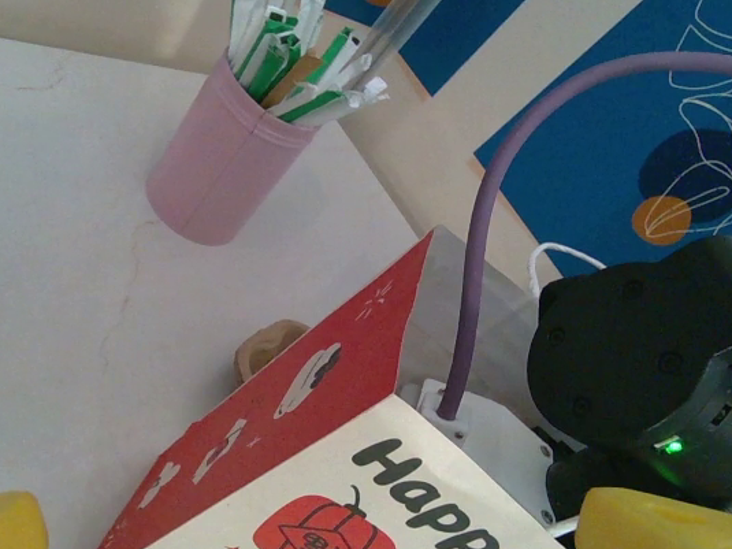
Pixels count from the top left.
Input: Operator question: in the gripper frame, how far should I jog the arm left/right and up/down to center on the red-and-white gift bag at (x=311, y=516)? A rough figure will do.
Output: Shift 1 millimeter right and 76 millimeters down.
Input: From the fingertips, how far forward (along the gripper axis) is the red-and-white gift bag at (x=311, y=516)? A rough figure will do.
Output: Looks like 74 millimeters.
